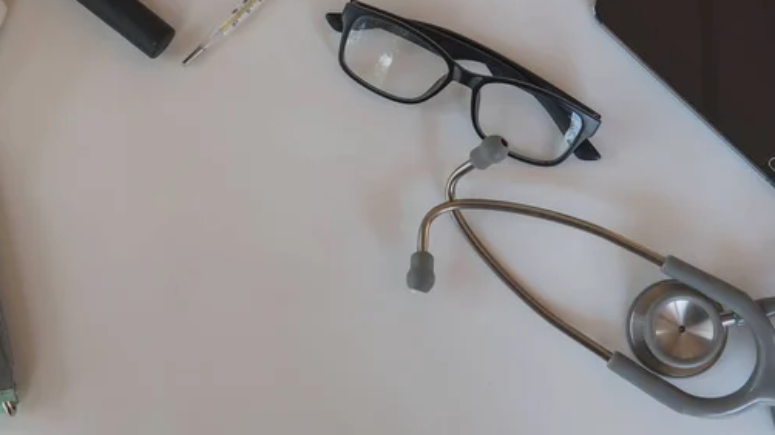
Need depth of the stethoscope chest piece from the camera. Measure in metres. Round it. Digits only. 0.67
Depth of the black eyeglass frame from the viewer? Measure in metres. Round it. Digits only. 0.69
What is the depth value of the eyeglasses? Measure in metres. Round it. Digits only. 0.70
